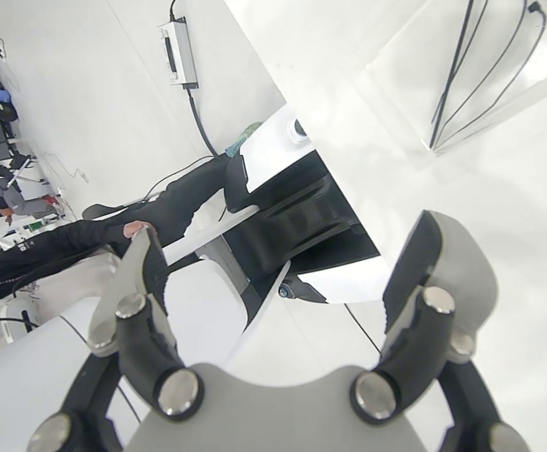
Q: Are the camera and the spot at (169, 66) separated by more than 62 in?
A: No.
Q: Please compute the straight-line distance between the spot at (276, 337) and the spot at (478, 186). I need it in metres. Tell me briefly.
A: From the spot at (276, 337) to the spot at (478, 186) it is 1.801 m.
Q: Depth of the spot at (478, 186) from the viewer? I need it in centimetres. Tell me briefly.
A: Looking through the camera, the spot at (478, 186) is about 18.6 cm away.
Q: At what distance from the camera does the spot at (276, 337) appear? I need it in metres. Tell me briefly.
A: The z-distance from the camera to the spot at (276, 337) is 1.800 m.
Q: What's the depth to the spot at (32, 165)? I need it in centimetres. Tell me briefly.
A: The distance between the lens and the spot at (32, 165) is 386.5 cm.
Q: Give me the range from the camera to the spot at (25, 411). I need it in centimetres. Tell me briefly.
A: Relative to the camera, the spot at (25, 411) sits at a depth of 26.3 cm.
